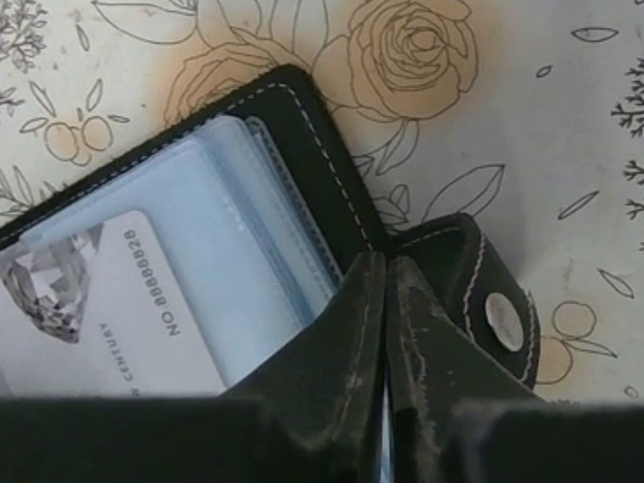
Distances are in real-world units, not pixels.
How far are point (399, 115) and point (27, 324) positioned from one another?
0.102 metres

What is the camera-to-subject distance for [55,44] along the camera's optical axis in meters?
0.175

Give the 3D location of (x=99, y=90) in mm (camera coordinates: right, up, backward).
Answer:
(-50, 34, -174)

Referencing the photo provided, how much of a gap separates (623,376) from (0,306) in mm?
141

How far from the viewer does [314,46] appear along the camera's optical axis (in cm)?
15.1

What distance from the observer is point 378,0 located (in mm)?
143

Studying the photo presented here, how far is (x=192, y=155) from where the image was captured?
158 millimetres

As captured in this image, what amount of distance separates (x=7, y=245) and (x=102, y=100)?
4.5cm

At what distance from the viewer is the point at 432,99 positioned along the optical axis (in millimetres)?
145

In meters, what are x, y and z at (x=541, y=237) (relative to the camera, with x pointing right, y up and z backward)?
(0.043, 0.001, -0.144)

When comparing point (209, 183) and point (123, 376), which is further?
point (123, 376)

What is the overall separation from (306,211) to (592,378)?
0.066m

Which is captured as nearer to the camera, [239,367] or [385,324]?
[385,324]

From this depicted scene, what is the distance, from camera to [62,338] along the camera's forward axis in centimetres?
18.4

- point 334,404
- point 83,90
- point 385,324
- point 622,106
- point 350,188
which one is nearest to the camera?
point 334,404

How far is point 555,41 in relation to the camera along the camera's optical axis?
0.132 meters

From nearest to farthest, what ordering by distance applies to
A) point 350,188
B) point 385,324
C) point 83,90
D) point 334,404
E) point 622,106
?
point 334,404, point 385,324, point 622,106, point 350,188, point 83,90

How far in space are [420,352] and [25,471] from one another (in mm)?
65

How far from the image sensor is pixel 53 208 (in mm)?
188

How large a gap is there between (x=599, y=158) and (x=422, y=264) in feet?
0.128

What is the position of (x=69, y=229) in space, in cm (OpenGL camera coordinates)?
(-5.6, 0.3, -17.4)

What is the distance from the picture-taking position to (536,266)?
146 mm

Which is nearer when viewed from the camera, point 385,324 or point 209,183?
point 385,324
